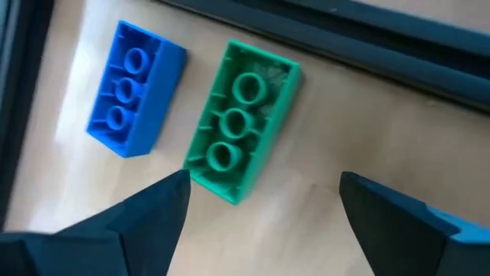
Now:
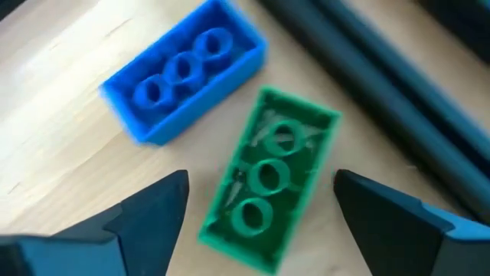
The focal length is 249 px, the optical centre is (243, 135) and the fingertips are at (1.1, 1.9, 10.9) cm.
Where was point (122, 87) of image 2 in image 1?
[102, 123]
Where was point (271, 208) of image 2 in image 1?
[238, 149]
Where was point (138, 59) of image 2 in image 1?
[98, 97]
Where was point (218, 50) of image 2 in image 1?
[140, 65]
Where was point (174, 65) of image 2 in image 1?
[121, 89]
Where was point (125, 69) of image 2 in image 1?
[94, 110]
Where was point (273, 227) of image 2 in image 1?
[239, 165]
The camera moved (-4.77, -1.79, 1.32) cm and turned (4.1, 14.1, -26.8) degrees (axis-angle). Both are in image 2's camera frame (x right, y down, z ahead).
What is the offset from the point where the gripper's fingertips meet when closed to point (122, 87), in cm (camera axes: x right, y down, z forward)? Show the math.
Same point in image 1: (102, 123)
Lens distortion: small
Without the rotation = (102, 123) rotated by (-4.1, -14.1, 26.8) degrees = (32, 51)
Shift in x = 32 − 122 = -90 px
Pixels from centre = 32 − 243 = -211 px
Depth = (focal length × move right − pixels from centre × move ahead) ÷ shift = (249 × (-4.77) − (-211) × 1.32) ÷ (-90) = (-1187.73 − (-278.52)) ÷ (-90) = -909.21 ÷ (-90) = 10.1 cm
Right of the camera = (x − centre x) × depth ÷ focal length = (122 − 243) × 10.1 ÷ 249 = -4.9 cm
Down from the camera = (y − centre y) × depth ÷ focal length = (87 − 135) × 10.1 ÷ 249 = -1.9 cm
From the fingertips = (right, down, depth) − fingertips = (-4.9, -1.9, 10.1) − (1.1, 1.9, 10.9) = (-6.0, -3.8, -0.8) cm
If I closed now, would that point be between the fingertips? no
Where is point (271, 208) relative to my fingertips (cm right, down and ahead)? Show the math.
Same point in image 1: (238, 149)
Lens distortion: small
Without the rotation = (238, 149) rotated by (-4.1, -14.1, 26.8) degrees = (167, 149)
Shift in x = 167 − 271 = -104 px
Pixels from centre = 167 − 243 = -76 px
Depth = (focal length × move right − pixels from centre × move ahead) ÷ shift = (249 × (-4.77) − (-76) × 1.32) ÷ (-104) = (-1187.73 − (-100.32)) ÷ (-104) = -1087.41 ÷ (-104) = 10.5 cm
Right of the camera = (x − centre x) × depth ÷ focal length = (271 − 243) × 10.5 ÷ 249 = 1.2 cm
Down from the camera = (y − centre y) × depth ÷ focal length = (208 − 135) × 10.5 ÷ 249 = 3.1 cm
From the fingertips = (right, down, depth) − fingertips = (1.2, 3.1, 10.5) − (1.1, 1.9, 10.9) = (0.1, 1.2, -0.4) cm
If I closed now, would that point be between the fingertips? maybe
